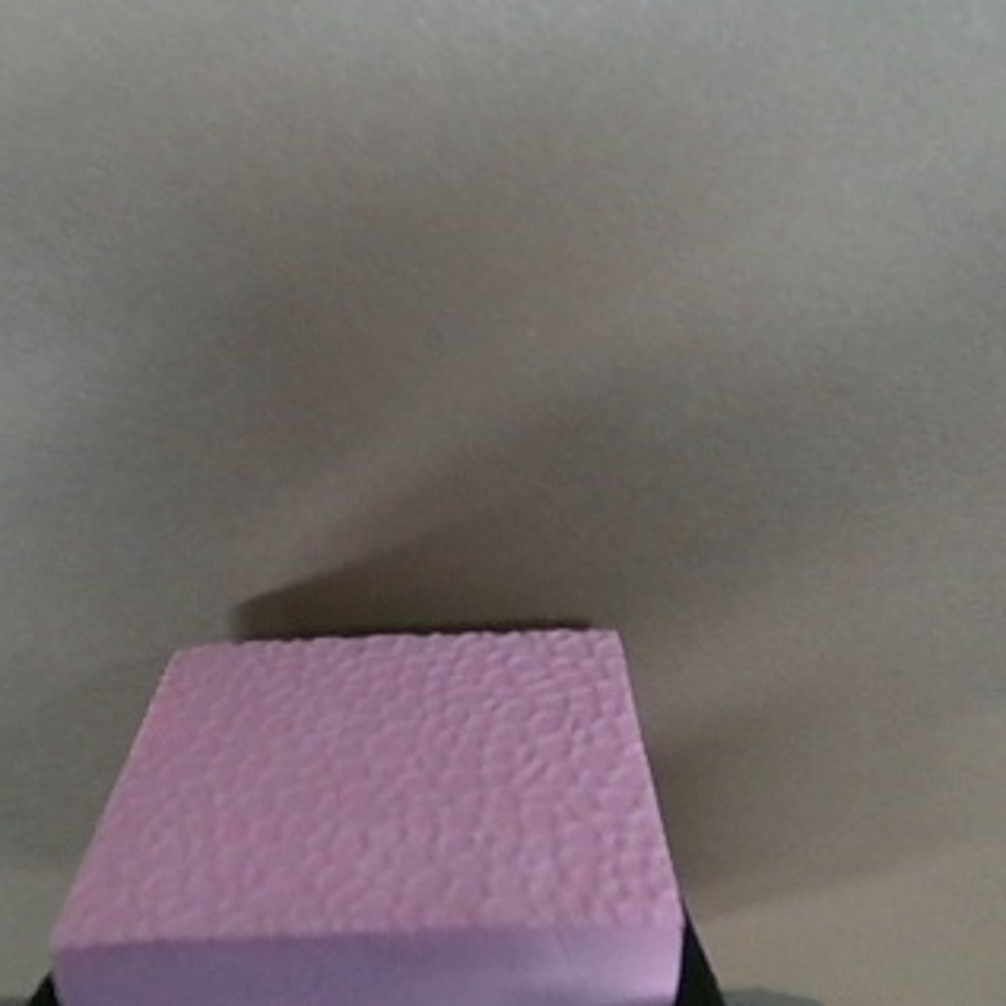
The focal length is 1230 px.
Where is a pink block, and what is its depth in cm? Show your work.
Position in the image: (376, 883)
Edges: (55, 935), (661, 831)
Span in pixels = sqrt((661 - 55)^2 + (935 - 831)^2) = 615 px
True span ≈ 6.0 cm
Distance = focal length * true span / span in pixels = 1230 * 6.0 / 615 = 12.0 cm
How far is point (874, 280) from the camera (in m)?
0.157
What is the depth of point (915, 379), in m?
0.162
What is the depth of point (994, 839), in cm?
18.8
